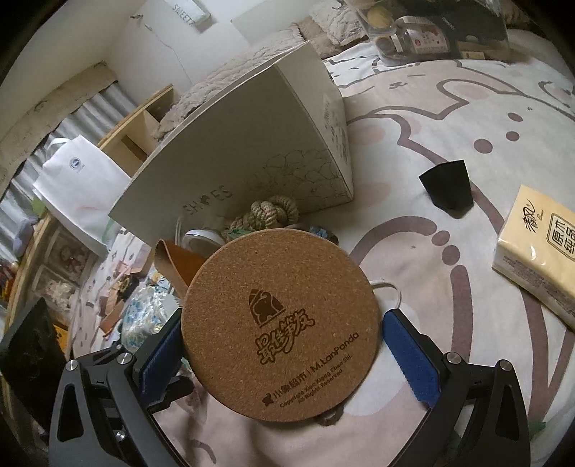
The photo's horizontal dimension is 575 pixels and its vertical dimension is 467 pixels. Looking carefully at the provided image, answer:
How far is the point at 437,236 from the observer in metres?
0.113

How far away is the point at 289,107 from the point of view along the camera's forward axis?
0.110m

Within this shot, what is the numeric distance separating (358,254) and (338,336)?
0.061 m

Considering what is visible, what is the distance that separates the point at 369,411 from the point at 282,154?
0.157 m

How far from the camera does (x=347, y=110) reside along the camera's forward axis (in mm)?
261

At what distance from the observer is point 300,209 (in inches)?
7.14

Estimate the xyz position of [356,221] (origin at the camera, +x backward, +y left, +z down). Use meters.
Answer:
(-0.154, -0.048, -0.019)

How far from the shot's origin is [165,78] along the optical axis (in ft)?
3.073

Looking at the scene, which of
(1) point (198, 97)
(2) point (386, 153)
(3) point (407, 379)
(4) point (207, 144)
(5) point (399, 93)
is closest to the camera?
(3) point (407, 379)

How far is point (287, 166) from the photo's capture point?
14.7 centimetres

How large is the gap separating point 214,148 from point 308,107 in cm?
7.0

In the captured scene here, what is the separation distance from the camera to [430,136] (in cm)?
15.7

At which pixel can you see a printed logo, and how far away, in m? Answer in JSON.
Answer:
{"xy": [280, 323], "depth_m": 0.094}

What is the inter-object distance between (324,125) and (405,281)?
11.6cm

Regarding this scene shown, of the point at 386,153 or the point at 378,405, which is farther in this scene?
the point at 386,153

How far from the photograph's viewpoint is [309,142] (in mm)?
129

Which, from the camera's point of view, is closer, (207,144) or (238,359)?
(238,359)

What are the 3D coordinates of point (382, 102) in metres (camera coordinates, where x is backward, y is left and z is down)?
(-0.231, -0.124, -0.192)
